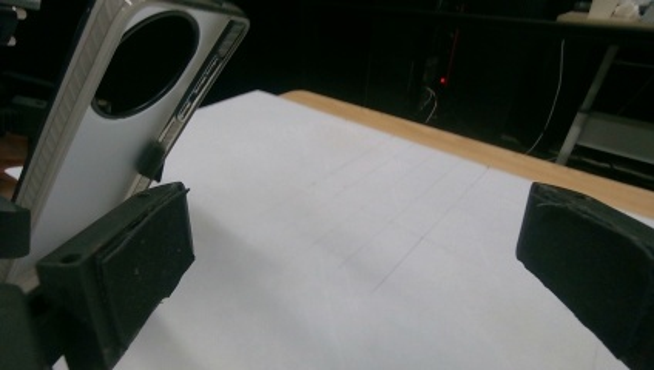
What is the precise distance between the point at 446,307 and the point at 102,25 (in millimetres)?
224

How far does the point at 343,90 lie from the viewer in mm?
1489

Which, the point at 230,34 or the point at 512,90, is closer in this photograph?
the point at 230,34

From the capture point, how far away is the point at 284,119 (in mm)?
474

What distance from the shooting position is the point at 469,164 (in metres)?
0.372

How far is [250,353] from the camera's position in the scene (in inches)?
7.44

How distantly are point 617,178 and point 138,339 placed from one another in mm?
2023

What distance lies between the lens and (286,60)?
1431mm

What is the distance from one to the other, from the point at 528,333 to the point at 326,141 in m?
0.287

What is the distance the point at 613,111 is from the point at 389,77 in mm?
883

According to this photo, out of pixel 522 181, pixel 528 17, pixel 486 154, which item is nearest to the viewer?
pixel 522 181

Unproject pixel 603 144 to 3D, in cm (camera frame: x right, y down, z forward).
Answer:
(112.2, -16.8, 133.6)

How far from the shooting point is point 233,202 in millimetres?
308

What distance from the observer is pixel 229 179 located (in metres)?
0.341

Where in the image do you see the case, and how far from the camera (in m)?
(108, 131), 0.141 m

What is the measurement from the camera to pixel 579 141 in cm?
138.1

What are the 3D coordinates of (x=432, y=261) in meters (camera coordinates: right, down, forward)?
(0.080, 0.056, 0.248)

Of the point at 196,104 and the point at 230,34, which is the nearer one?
the point at 230,34
